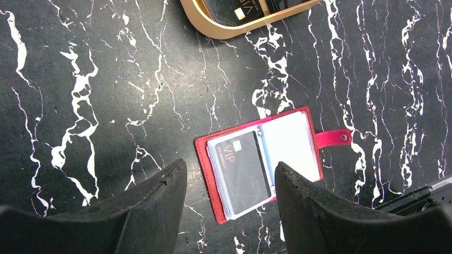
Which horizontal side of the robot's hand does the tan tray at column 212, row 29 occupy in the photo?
left
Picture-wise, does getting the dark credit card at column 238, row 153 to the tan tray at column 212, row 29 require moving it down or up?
up
